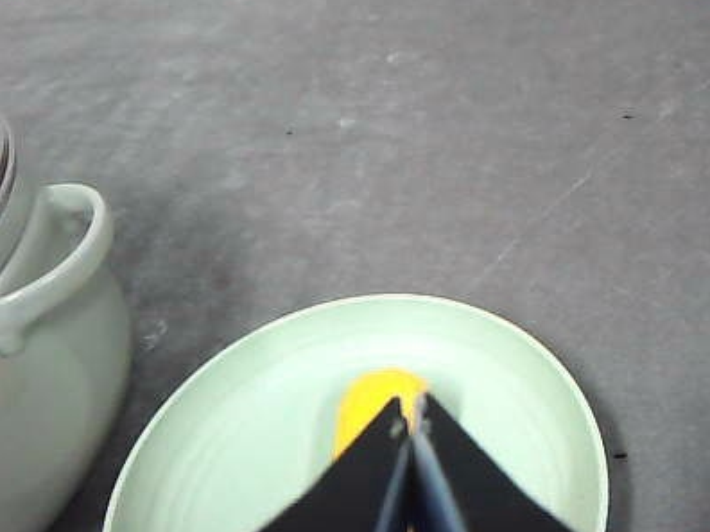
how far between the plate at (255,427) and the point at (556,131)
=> My estimate is 0.266 meters.
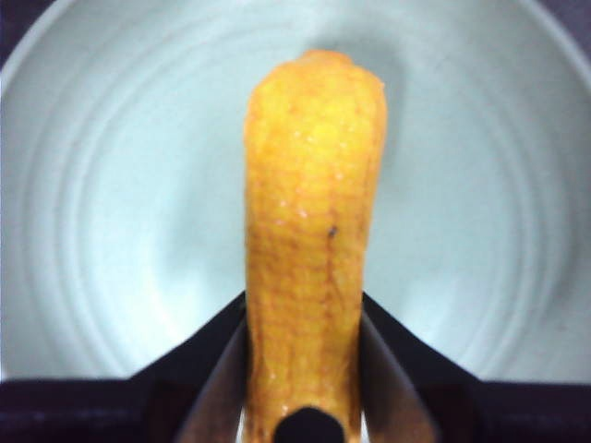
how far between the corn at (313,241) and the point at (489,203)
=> My estimate is 0.083 meters.
